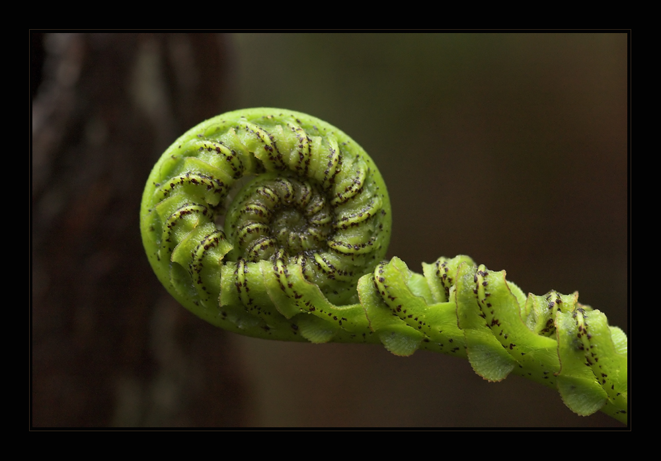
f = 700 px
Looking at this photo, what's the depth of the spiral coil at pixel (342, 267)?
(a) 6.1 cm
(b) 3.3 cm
(a) 6.1 cm
